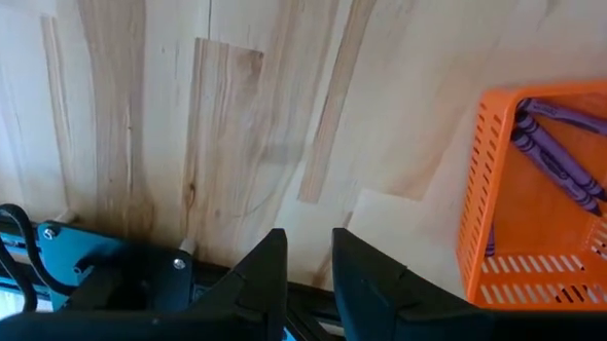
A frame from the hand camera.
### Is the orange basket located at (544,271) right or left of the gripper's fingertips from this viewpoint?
right

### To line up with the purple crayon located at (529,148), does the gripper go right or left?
right

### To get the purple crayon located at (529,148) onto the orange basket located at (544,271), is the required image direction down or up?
down

